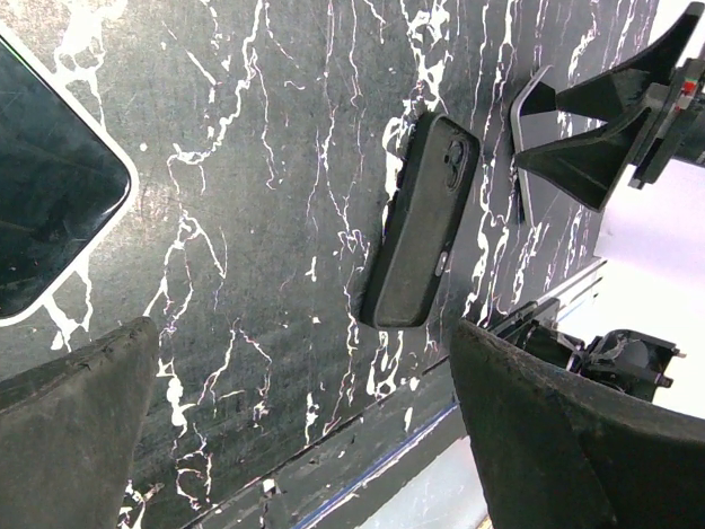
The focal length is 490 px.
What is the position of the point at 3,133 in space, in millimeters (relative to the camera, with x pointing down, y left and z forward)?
(-40, 106, 138)

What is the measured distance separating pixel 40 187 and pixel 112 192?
0.079 feet

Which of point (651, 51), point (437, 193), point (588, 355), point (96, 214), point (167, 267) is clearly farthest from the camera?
point (588, 355)

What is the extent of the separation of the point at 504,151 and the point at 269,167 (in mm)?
262

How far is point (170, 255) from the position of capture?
0.208 m

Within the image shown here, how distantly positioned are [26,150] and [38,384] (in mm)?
94

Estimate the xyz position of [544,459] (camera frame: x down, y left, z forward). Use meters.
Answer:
(0.036, -0.035, 0.092)

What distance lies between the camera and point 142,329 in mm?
130

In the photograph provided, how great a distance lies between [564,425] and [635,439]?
0.018m

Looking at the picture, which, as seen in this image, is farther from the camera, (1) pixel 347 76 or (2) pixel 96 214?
(1) pixel 347 76

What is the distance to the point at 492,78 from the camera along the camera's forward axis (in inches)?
14.91

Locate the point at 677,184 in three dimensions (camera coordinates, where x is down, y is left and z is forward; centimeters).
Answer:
(-11.0, -44.2, 70.1)

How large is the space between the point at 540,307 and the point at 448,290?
0.257 m

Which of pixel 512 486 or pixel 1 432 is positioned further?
pixel 512 486

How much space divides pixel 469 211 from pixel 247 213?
0.758 feet

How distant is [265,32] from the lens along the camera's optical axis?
0.701 feet

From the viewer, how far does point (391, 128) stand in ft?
0.992

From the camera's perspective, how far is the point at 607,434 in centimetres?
7.4

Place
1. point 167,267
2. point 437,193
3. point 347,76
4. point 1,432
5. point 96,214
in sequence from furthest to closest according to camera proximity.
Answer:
point 437,193
point 347,76
point 167,267
point 96,214
point 1,432

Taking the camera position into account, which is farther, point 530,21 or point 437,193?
point 530,21

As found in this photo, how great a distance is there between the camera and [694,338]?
741 mm

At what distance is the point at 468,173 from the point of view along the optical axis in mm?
386

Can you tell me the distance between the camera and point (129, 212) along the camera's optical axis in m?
0.188
